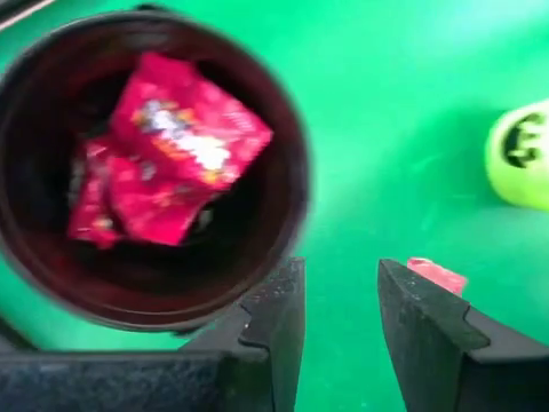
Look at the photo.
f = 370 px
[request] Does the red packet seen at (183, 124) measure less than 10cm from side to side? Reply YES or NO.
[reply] YES.
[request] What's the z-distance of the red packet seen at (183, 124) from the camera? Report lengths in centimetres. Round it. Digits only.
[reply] 22
